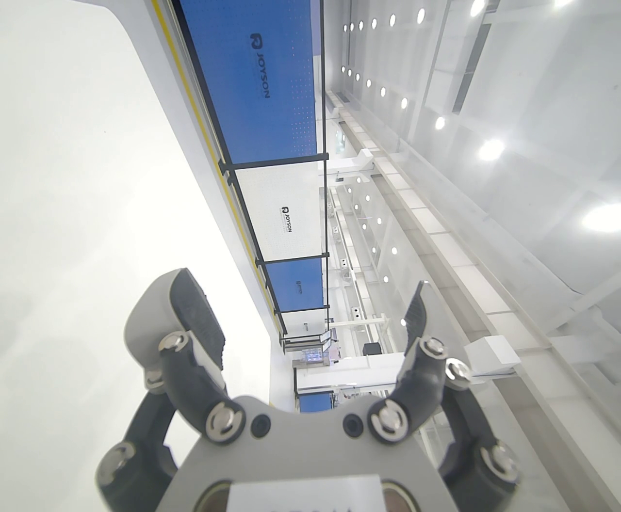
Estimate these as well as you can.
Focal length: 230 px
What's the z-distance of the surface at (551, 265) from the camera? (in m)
~2.71 m.
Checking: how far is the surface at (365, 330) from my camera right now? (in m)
~5.49 m.
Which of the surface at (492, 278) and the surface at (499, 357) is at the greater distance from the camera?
The surface at (492, 278).
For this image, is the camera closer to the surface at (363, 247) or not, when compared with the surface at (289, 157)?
No.
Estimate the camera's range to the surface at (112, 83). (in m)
~0.26 m.
